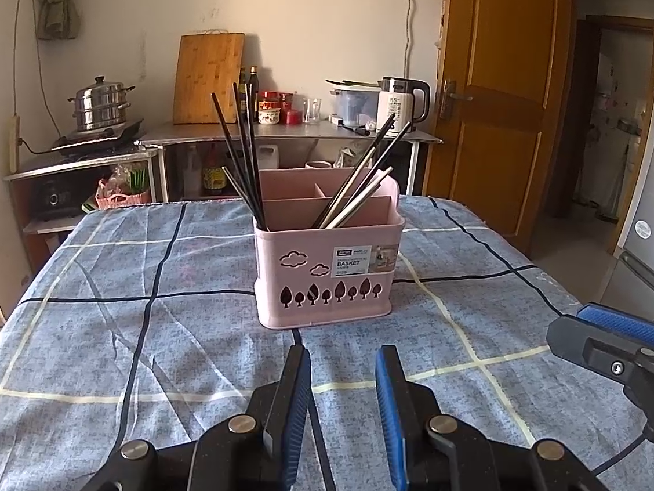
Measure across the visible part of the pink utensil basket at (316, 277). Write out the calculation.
True span ≈ 14.0 cm
Opposite edges: (256, 248), (398, 248)
Apparent span = 398 - 256 = 142 px
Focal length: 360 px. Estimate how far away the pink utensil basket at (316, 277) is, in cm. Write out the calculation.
Distance from the camera = focal length · true span / apparent span = 360 · 14.0 / 142 = 35.5 cm
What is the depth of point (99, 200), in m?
1.132
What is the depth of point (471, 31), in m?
1.259
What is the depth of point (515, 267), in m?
0.501
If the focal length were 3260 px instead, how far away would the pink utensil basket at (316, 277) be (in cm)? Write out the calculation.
Distance from the camera = focal length · true span / apparent span = 3260 · 14.0 / 142 = 321.4 cm
